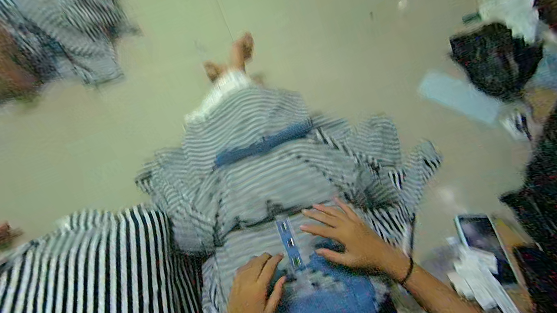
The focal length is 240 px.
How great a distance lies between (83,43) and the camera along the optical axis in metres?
0.794

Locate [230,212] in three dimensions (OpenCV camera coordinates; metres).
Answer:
(-0.091, 0.107, 0.451)

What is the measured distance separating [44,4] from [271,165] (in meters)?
0.892

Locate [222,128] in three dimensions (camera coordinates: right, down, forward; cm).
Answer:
(-14.6, -7.2, 61.9)

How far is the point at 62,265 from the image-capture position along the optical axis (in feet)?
1.182

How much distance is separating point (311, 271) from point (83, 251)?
0.369 meters

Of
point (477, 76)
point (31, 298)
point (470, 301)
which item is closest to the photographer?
point (31, 298)

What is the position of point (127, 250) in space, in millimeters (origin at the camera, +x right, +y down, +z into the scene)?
(-244, 152, 383)

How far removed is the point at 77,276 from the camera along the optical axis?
353 mm

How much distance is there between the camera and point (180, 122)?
93.2 centimetres

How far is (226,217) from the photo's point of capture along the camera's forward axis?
1.491ft

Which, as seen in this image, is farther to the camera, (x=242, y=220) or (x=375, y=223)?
(x=375, y=223)

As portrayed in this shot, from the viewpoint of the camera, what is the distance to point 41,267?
1.174 ft

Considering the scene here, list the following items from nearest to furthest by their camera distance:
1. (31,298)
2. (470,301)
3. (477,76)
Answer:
(31,298), (470,301), (477,76)

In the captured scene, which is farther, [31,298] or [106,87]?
[106,87]

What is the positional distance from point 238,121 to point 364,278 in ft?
1.431

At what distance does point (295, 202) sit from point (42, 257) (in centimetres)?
41.4

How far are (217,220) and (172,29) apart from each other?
1.158 m

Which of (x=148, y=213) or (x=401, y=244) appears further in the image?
(x=401, y=244)

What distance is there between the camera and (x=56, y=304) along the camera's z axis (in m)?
0.334

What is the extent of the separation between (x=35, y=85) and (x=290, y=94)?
81.8 cm

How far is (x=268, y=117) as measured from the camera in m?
0.566

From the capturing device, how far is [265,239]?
46.3 centimetres
